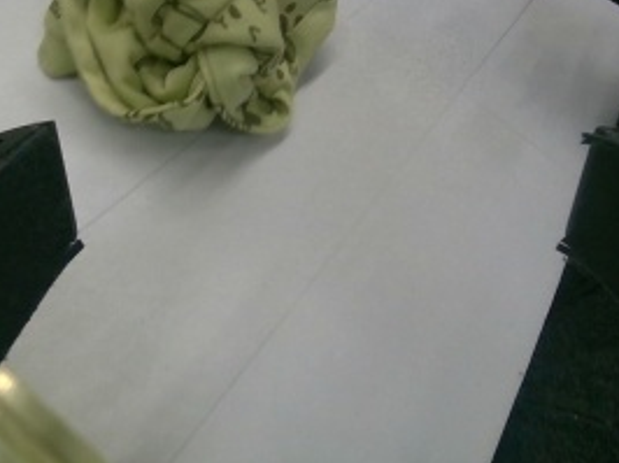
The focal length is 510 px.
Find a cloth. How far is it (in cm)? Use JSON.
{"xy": [191, 15], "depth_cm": 20.9}
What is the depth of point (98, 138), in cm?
24.6
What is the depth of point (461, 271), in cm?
26.6
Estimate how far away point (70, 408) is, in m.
0.181
